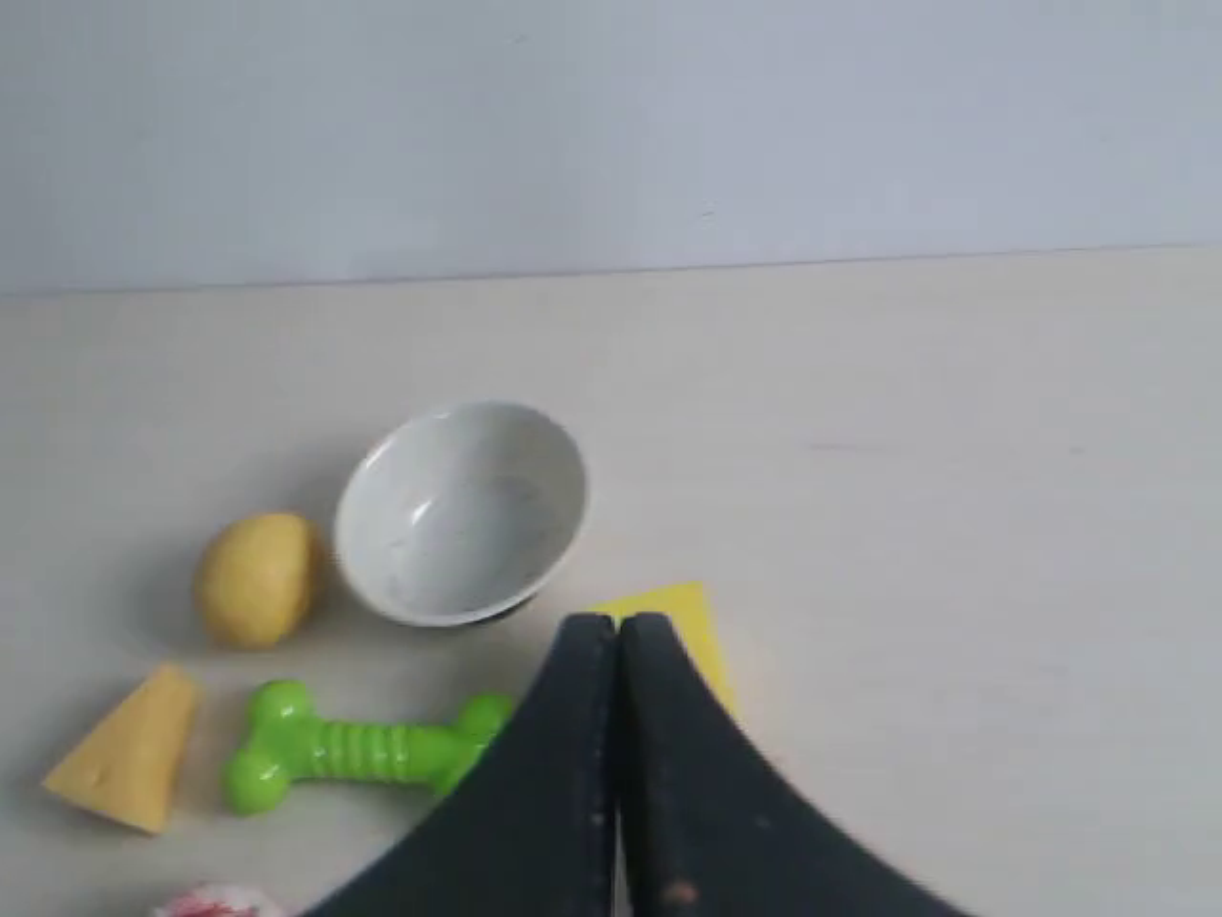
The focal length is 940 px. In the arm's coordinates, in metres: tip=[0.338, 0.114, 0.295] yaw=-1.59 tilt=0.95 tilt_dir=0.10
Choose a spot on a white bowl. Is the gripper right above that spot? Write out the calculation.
White bowl: pixel (461, 509)
Going straight down, the gripper lands: below the image
Offset right in the image ~ -0.129 m
Offset up in the image ~ 0.207 m
Image right, in the arm's axes = (cos(yaw), sin(yaw)) = (cos(-1.59), sin(-1.59)) = (-0.019, -1.000)
Image up, in the arm's axes = (-sin(yaw), cos(yaw)) = (1.000, -0.019)
Move = offset right * image right + offset up * image up = -0.129 * (-0.019, -1.000) + 0.207 * (1.000, -0.019) = (0.209, 0.125) m
Target = tip + move = (0.338, 0.114) + (0.209, 0.125) = (0.547, 0.239) m
Length of the move = sqrt(0.209**2 + 0.125**2) = 0.244 m
Lined up (within 0.02 m)? 0.244 >= 0.02, so no
